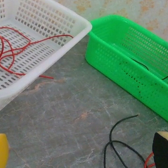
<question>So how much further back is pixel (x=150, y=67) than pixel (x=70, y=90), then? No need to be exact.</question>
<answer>9 inches</answer>
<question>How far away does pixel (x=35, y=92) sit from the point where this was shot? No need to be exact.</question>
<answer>15 inches</answer>
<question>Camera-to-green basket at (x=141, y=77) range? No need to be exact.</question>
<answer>17 inches</answer>
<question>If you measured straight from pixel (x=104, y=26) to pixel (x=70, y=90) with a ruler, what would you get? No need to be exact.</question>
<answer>10 inches</answer>
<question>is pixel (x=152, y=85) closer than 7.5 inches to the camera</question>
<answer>No</answer>
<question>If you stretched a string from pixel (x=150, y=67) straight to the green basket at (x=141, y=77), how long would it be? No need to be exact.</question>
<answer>9 inches</answer>
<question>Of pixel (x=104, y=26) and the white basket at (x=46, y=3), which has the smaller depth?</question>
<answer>The white basket at (x=46, y=3)</answer>
